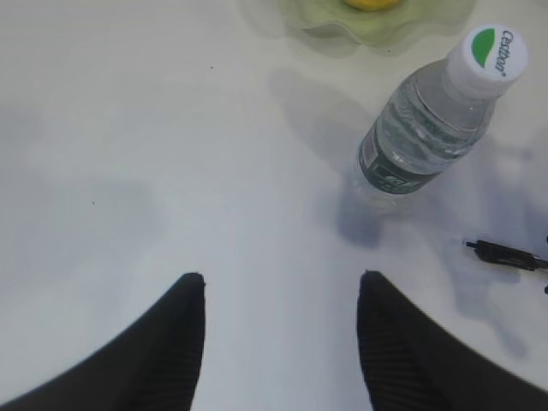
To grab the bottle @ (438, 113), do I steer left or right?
Right, no doubt.
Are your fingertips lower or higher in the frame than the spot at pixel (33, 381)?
The fingertips are higher in the frame.
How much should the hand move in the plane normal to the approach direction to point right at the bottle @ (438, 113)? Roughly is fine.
It's 9 cm right and 3 cm up.
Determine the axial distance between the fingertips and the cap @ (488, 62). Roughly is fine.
About 10 cm along the axis.
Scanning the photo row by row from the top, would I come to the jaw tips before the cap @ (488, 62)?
No.
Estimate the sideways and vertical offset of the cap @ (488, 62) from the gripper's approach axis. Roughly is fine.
You'd move 9 cm right and 6 cm up.
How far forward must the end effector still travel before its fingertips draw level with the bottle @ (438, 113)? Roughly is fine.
Looks like 13 cm.
